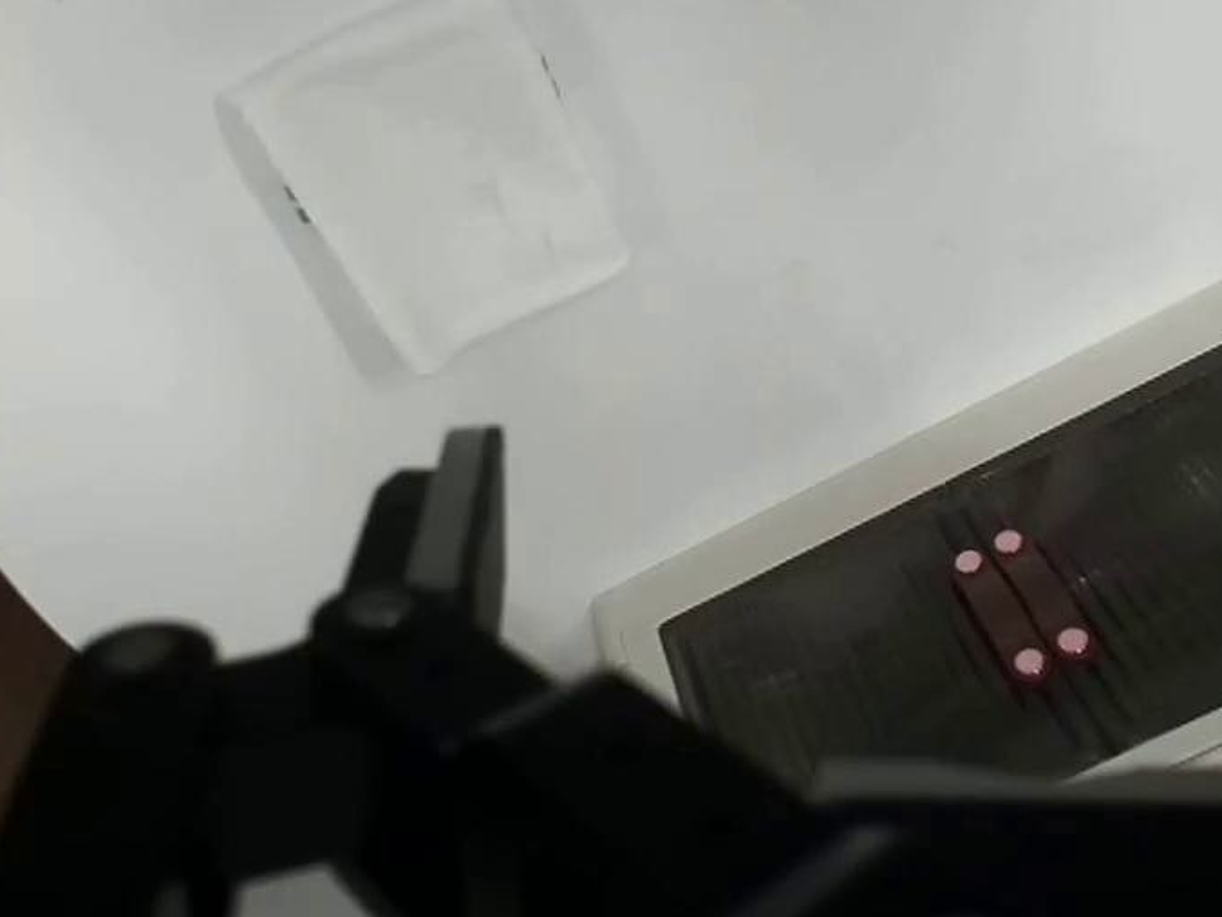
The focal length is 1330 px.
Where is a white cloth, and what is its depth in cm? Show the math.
Position in the image: (407, 122)
Opposite edges: (357, 22), (515, 319)
Apparent span = sqrt((515 - 357)**2 + (319 - 22)**2) = 336 px
True span ~ 16.1 cm
Depth = focal length * true span / apparent span = 1330 * 16.1 / 336 = 63.7 cm
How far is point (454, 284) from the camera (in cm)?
65.0
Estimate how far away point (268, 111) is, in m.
0.64
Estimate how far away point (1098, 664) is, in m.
0.66
